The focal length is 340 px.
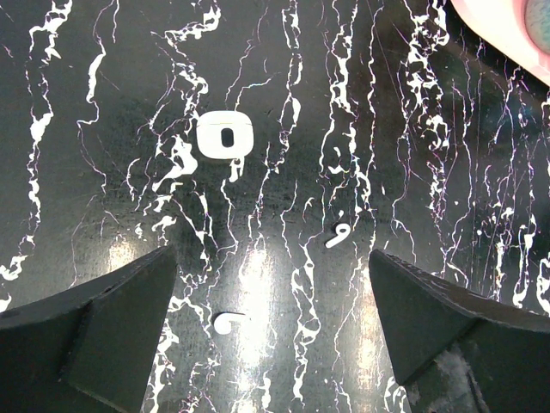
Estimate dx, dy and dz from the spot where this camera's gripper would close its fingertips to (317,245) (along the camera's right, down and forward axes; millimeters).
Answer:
(46, 19, 206)

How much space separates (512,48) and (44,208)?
555 mm

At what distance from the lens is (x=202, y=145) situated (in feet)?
1.038

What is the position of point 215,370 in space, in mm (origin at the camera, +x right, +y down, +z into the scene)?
(-58, 154, 319)

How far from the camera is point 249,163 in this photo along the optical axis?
342mm

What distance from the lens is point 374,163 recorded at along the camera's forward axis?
0.380m

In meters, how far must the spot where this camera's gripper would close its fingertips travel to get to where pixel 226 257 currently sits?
0.188

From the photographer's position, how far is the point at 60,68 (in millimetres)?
302

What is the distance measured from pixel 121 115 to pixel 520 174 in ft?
1.590

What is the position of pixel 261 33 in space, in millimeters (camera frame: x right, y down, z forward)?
(-16, -188, 356)

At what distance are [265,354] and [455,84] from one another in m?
0.394

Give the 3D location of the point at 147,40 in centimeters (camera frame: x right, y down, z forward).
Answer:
(-12.6, -16.5, 32.4)

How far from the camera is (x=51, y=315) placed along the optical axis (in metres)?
0.068

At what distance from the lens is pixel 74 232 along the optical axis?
0.296m

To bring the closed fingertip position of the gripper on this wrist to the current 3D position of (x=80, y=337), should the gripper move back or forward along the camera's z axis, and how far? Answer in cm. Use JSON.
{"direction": "back", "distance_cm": 7.3}

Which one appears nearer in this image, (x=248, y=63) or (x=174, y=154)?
(x=174, y=154)

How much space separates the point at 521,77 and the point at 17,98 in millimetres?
587

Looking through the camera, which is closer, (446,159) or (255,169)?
(255,169)

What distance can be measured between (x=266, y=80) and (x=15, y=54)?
0.751ft

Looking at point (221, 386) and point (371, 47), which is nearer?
point (221, 386)

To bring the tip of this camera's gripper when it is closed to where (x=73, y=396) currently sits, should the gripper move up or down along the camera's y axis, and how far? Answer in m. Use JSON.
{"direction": "down", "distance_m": 0.023}

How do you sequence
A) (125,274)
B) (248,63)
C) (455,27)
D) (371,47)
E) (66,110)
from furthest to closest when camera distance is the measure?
(455,27), (371,47), (248,63), (66,110), (125,274)

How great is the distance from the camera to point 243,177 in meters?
0.340

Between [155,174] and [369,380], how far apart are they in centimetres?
31.0

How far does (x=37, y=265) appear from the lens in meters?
0.286

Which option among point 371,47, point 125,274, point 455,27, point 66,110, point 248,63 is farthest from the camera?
point 455,27

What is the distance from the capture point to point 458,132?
1.361 ft
